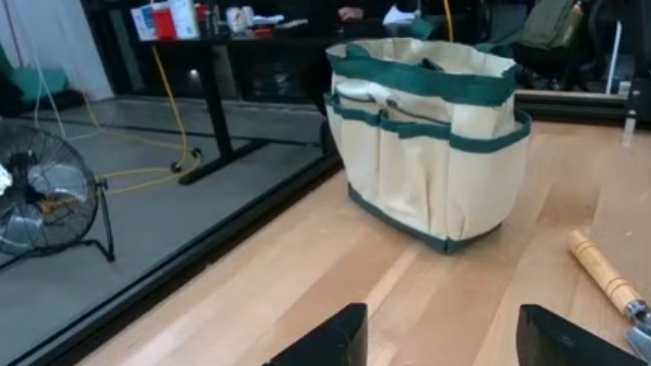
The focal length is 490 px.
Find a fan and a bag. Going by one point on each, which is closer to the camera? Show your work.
Fan: at (21, 187), depth ≈ 183.6 cm
Bag: at (430, 131), depth ≈ 35.7 cm
Depths: 35.7 < 183.6
Answer: bag
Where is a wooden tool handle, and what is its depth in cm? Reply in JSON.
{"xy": [614, 285], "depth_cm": 32.8}
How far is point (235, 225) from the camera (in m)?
0.43
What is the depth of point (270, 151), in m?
3.00
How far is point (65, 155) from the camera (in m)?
1.80
